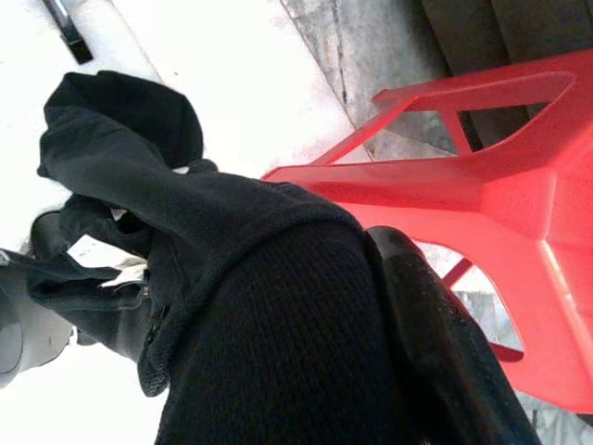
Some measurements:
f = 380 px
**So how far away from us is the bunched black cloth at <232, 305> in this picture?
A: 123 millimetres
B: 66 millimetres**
B

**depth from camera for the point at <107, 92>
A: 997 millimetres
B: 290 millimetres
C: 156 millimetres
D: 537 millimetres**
D

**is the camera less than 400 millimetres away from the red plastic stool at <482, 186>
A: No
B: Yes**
B

